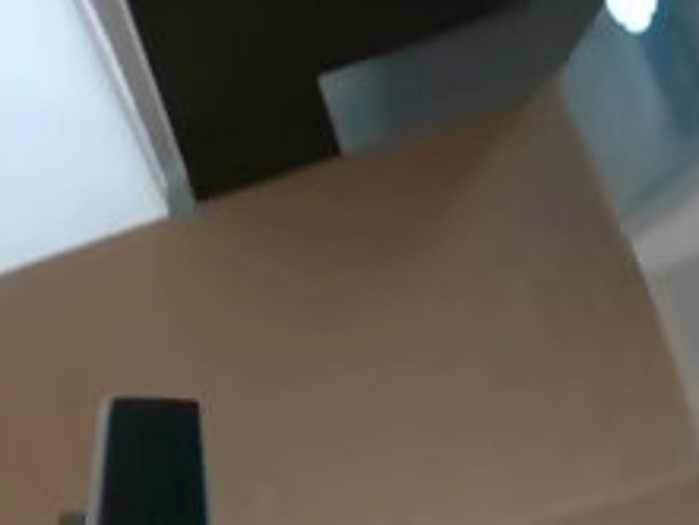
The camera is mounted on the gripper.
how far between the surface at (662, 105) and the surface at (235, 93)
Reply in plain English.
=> It comes to 2577 mm.
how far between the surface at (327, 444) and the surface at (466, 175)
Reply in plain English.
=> It comes to 299 mm.
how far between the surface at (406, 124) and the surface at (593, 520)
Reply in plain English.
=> It comes to 434 mm.
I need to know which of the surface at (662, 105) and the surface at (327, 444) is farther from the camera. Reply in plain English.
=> The surface at (662, 105), I'd say.
